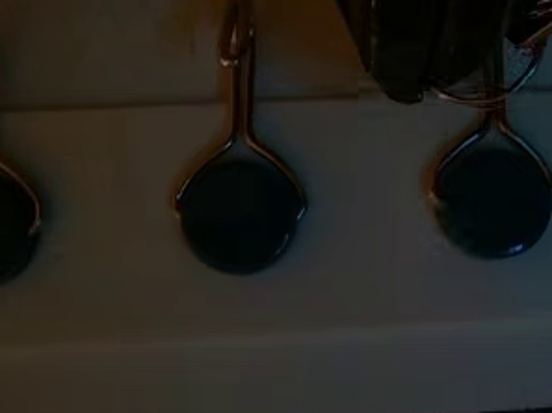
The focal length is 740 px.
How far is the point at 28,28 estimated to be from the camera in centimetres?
11.1

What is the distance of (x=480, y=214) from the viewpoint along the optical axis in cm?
10.4

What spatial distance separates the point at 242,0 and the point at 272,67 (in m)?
0.011

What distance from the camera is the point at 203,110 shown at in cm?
10.9

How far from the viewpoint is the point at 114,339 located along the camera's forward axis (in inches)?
4.25

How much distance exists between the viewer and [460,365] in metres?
0.106

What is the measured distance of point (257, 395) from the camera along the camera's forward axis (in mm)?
108

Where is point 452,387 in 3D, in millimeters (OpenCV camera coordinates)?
(26, 27, 107)

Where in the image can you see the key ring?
[517,71]

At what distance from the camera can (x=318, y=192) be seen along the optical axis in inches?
4.24

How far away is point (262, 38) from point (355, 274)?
0.124ft

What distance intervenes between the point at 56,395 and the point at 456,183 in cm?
6.5

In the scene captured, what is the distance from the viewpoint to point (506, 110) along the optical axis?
0.107 meters

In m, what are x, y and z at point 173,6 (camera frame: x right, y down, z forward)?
(-0.015, -0.030, 0.111)
